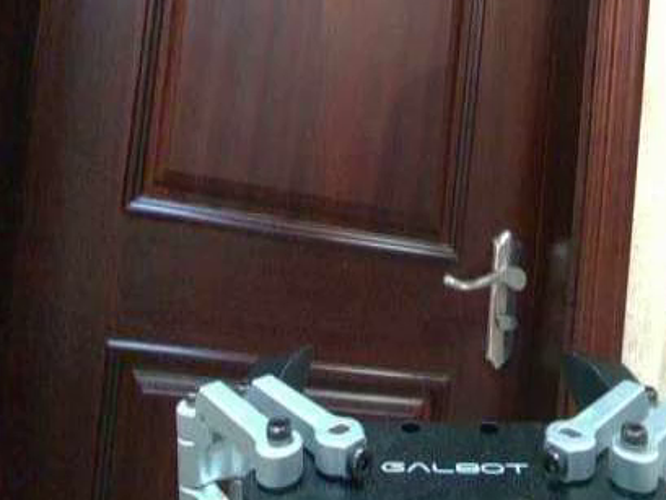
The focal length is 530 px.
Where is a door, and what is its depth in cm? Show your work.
Location: (323, 116)
Edges: (27, 168), (549, 190)
Size in pixels = √((549 - 27)² + (190 - 168)²) = 522 px
Real size ≈ 66.0 cm
Depth = focal length · real size / size in pixels = 530 · 66.0 / 522 = 67.0 cm
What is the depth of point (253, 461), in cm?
13.2
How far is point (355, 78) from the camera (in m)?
0.710
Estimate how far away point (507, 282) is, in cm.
70.9
